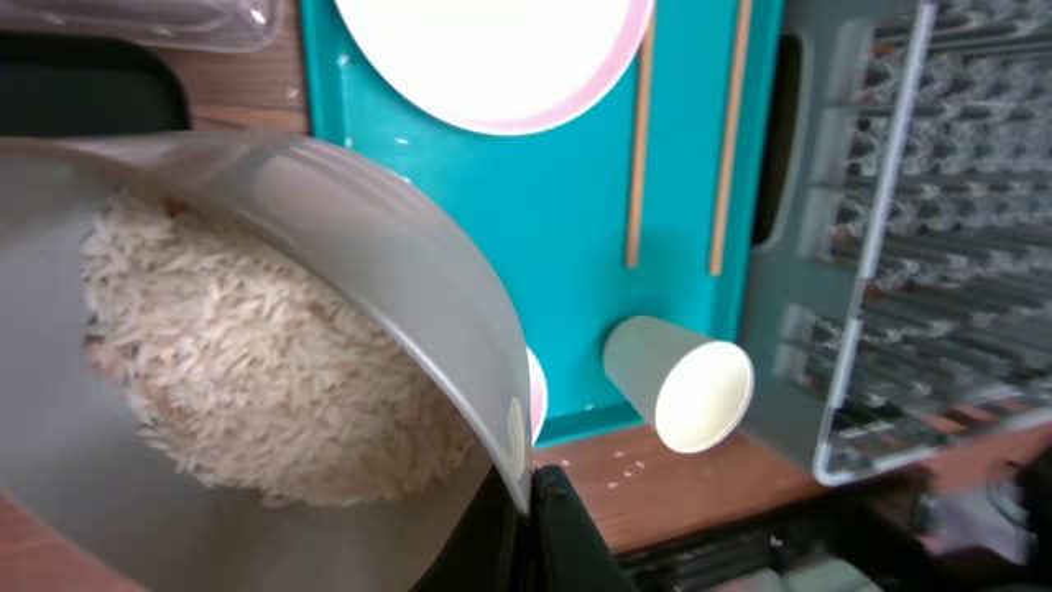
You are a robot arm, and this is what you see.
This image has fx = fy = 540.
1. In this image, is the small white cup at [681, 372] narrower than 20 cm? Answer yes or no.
Yes.
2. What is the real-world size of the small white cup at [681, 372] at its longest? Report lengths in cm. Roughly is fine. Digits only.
10
